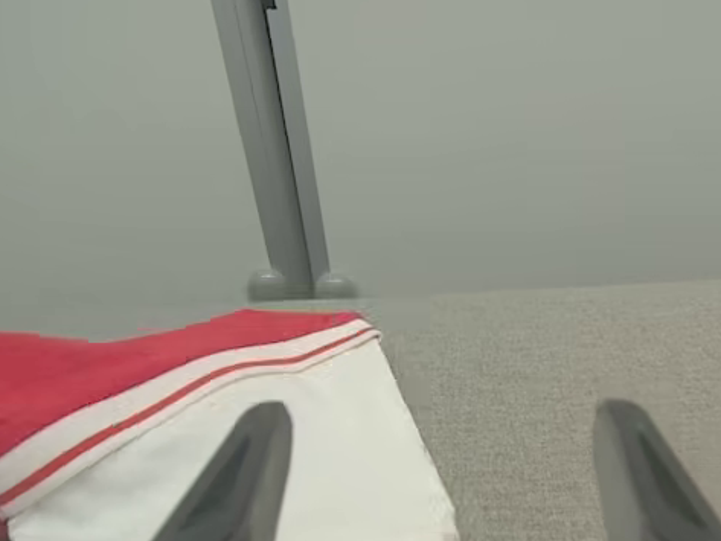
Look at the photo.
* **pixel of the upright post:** (255, 52)
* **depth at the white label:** White label not found
